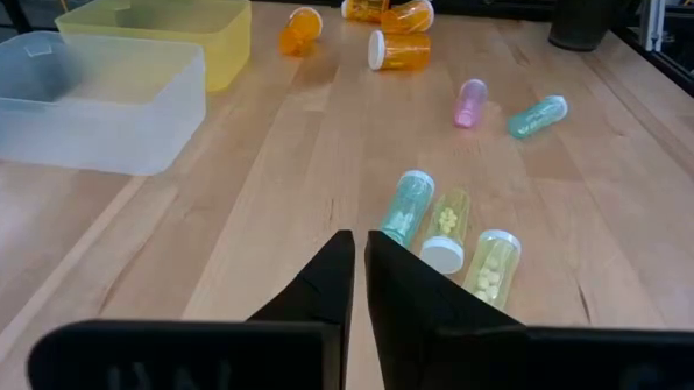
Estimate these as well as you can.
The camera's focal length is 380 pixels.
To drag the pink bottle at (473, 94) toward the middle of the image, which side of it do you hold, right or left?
Left
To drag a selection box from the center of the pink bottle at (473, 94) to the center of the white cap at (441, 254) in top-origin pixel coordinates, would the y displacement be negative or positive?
Positive
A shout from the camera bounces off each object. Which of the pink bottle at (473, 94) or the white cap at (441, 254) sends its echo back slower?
The pink bottle
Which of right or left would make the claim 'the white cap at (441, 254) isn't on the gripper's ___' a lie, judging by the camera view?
Right
